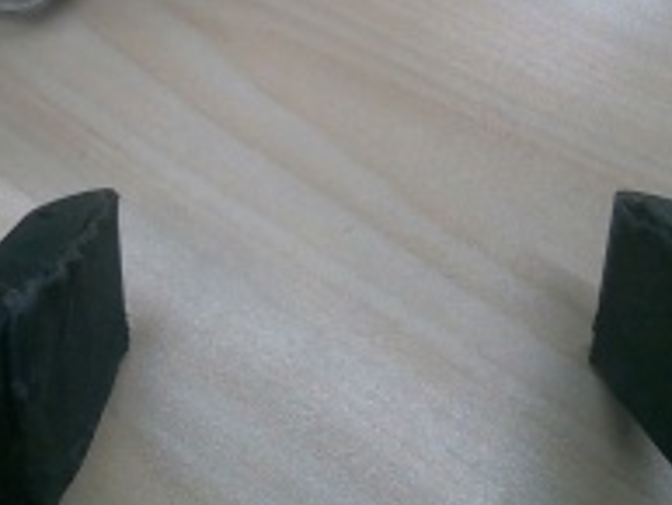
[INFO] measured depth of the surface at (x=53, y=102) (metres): 0.123
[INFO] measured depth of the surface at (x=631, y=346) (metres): 0.086
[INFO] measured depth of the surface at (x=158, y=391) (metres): 0.104
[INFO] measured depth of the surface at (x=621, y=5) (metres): 0.138
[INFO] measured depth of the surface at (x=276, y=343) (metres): 0.108
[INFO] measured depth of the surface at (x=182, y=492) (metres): 0.099
